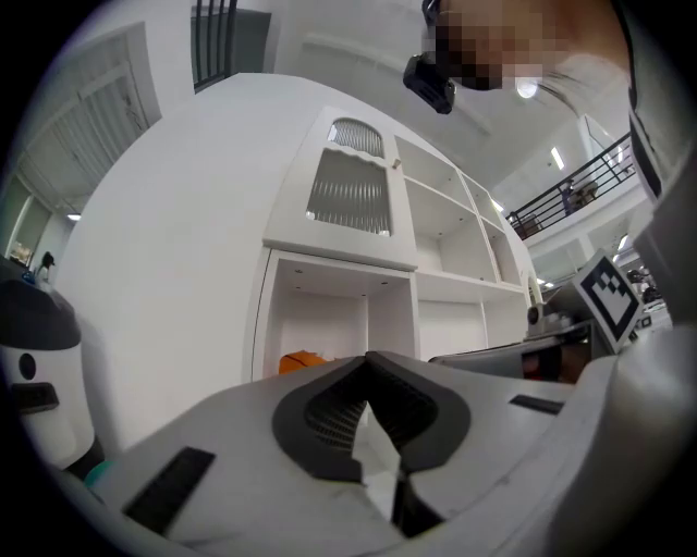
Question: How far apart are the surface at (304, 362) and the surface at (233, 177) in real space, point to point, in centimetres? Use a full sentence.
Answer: In the real scene, the surface at (304, 362) and the surface at (233, 177) are separated by 66.2 cm, point to point.

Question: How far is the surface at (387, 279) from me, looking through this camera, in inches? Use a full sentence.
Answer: The estimated depth of the surface at (387, 279) from the camera is 13.0 in.

